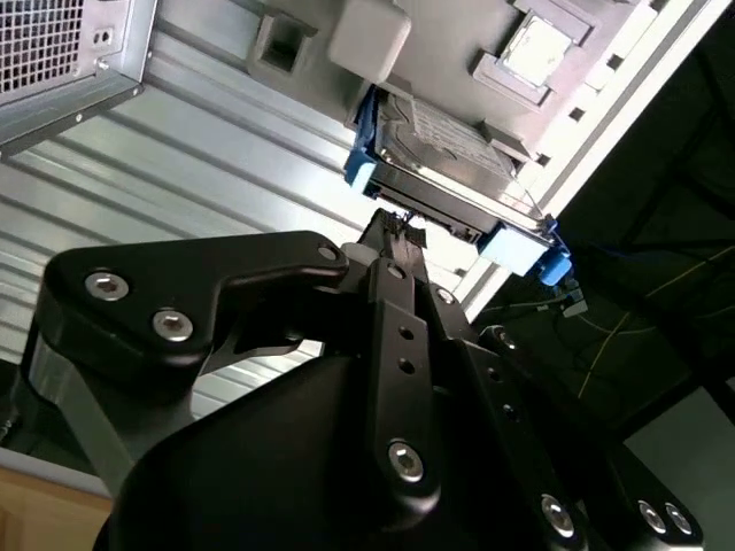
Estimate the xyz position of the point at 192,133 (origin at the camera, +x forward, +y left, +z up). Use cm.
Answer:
(35.3, 13.5, 10.9)

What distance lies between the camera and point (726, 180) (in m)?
1.12

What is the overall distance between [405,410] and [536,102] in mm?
300

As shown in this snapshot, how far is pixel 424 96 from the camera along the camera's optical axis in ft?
1.05

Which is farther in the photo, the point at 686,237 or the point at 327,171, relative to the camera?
the point at 686,237

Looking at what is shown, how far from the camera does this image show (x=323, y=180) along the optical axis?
1.213 feet

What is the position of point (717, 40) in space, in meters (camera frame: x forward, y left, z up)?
(0.975, -0.761, 0.503)

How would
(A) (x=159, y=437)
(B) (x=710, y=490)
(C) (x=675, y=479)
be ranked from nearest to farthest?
1. (A) (x=159, y=437)
2. (B) (x=710, y=490)
3. (C) (x=675, y=479)

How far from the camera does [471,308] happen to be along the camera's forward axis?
17.03 inches

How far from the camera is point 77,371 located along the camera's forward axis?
68 mm

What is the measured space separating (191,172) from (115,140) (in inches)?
2.45

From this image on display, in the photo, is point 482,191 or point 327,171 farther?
point 327,171

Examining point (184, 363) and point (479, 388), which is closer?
point (184, 363)

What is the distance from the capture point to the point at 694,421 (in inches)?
55.80

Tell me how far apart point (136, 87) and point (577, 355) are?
148.5 cm

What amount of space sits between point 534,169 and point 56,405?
13.86 inches

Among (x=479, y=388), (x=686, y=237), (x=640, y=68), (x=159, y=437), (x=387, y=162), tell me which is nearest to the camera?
(x=159, y=437)

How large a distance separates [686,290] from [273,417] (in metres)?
1.56

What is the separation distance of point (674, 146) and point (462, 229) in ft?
3.81

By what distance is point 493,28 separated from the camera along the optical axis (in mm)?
296

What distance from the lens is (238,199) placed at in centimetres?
38.3

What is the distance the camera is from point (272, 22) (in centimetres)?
27.1

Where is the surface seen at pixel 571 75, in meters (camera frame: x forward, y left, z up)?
(0.308, -0.141, 0.135)
